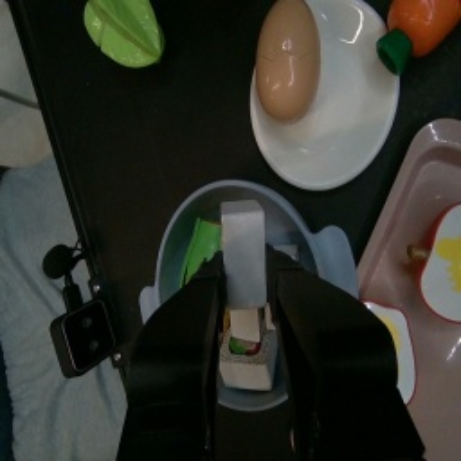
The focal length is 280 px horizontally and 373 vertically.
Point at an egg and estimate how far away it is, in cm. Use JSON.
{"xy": [287, 72], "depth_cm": 17.3}
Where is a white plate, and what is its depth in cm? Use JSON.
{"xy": [352, 114], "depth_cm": 19.3}
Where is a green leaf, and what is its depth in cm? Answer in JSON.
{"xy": [128, 33], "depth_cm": 21.6}
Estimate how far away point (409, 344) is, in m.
0.182
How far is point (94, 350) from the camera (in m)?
0.272
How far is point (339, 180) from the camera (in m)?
0.197
